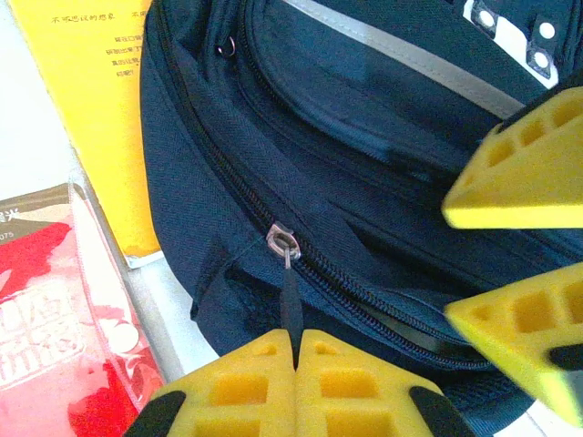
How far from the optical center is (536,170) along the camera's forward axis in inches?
4.69

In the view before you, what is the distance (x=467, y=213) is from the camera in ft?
0.45

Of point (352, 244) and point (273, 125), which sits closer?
point (352, 244)

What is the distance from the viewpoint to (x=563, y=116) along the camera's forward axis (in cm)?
12.0

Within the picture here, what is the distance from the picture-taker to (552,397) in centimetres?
8.6

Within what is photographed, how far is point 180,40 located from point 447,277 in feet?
0.51

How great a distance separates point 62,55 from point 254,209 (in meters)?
0.14

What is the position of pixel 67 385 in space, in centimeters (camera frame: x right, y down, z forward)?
(-9.5, 7.2, 15.0)

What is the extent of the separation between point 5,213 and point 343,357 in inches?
6.65

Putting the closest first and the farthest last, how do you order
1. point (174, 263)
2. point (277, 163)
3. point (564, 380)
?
point (564, 380) < point (277, 163) < point (174, 263)

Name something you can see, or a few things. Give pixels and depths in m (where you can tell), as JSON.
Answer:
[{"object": "flat red packet", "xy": [55, 300], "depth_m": 0.158}, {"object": "navy fabric backpack", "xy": [364, 118]}]

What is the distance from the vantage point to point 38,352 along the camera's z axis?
15.0cm

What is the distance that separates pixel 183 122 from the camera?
0.14m

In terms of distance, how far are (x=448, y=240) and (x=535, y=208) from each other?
4.1 centimetres

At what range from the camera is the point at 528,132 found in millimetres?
128

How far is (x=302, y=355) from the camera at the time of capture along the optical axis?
7.7 cm

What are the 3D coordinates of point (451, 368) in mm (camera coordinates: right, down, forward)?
(59, 57, 132)

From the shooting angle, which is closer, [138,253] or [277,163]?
[277,163]
